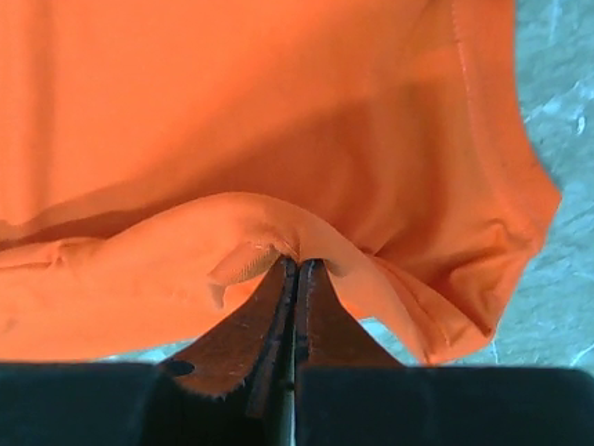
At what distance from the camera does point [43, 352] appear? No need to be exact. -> 0.34 m.
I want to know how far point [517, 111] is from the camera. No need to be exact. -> Estimated at 0.26 m.
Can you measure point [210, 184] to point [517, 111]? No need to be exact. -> Close to 0.16 m.
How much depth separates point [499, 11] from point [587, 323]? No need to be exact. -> That's about 0.10 m.
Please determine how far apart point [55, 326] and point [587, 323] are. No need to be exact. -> ~0.32 m
